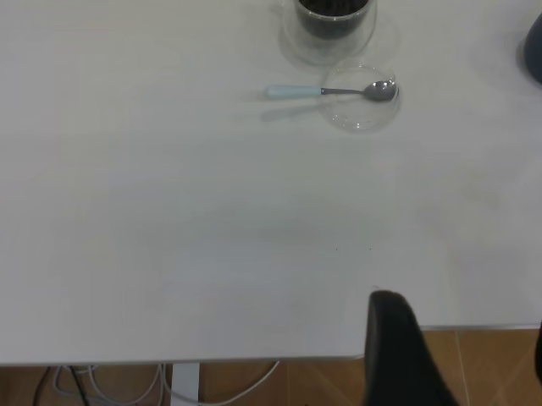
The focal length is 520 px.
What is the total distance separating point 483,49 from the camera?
58.2cm

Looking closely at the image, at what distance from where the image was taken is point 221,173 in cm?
52.9

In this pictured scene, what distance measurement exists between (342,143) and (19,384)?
139.1cm

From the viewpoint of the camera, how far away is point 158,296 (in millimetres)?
477

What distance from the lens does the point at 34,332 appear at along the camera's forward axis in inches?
18.22

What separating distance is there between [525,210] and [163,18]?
44.8 centimetres

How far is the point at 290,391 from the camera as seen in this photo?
1415 millimetres

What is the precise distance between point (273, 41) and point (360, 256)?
27.4 centimetres

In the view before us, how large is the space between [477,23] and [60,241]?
1.666 feet

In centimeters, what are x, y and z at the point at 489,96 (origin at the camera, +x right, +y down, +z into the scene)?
(22.7, -12.1, 55.8)

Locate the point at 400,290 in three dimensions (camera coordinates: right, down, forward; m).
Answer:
(0.113, 0.075, 0.478)

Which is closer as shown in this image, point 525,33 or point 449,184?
point 449,184

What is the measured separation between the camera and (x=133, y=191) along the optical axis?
0.52 metres

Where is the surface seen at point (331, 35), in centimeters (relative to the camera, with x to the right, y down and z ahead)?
(5.6, -18.0, 53.9)

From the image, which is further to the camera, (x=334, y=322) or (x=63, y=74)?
(x=63, y=74)

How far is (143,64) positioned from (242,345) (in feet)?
1.09

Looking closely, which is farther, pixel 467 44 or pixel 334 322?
pixel 467 44

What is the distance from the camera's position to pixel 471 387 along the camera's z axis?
1.38 m

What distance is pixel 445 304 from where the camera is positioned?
47.2cm

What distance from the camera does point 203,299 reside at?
1.558 ft

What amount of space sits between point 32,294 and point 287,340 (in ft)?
0.77
